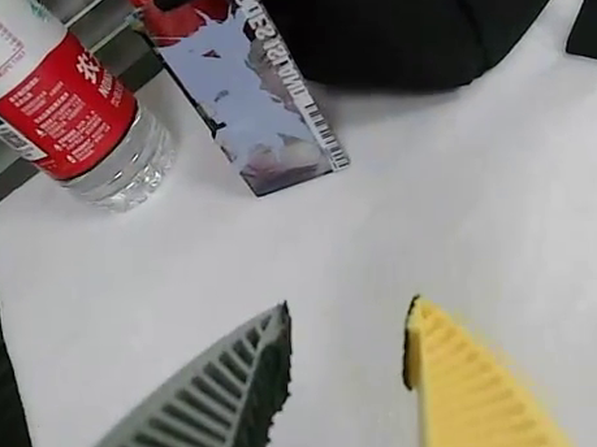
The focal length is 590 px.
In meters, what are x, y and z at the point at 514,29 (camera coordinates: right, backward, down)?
(0.100, -0.269, -0.090)

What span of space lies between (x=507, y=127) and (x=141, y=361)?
0.20m

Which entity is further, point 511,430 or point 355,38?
point 355,38

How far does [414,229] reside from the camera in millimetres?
242

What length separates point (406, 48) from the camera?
26.9 centimetres

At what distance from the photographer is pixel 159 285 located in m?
0.30

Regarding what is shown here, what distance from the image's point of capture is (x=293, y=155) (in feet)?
0.93

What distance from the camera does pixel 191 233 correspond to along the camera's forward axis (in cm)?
31.0

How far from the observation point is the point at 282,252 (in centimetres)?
27.1

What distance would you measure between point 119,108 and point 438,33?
18.6 centimetres

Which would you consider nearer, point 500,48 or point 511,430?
point 511,430

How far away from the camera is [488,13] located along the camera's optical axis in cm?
25.9

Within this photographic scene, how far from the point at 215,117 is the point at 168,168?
8.5 centimetres

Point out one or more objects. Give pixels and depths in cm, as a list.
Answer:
- printed card (258, 90): 26.7 cm

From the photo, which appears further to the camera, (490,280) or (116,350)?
(116,350)

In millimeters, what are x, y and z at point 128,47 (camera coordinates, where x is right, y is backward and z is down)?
(-137, -484, -142)

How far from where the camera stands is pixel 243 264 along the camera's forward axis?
0.28m

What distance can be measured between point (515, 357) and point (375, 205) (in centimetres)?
9.4
